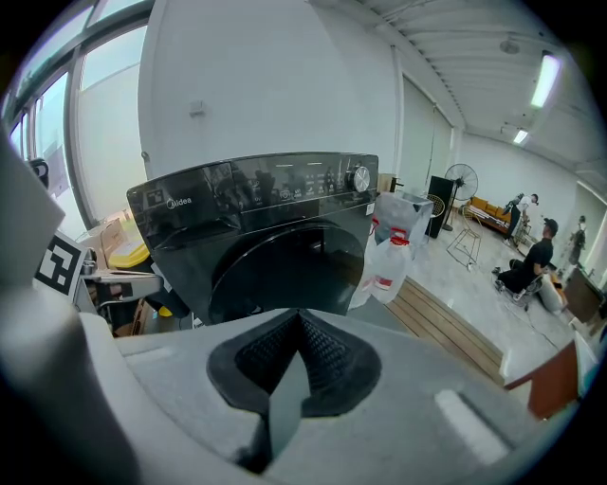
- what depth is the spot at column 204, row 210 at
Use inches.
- 8.4 inches
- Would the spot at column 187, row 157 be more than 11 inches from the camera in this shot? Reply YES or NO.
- YES
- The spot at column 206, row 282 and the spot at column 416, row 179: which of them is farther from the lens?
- The spot at column 416, row 179
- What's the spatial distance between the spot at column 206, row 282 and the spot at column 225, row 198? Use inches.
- 7.4 inches
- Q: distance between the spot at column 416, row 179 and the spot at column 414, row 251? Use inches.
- 63.2 inches
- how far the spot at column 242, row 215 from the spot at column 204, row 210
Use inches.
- 2.6 inches
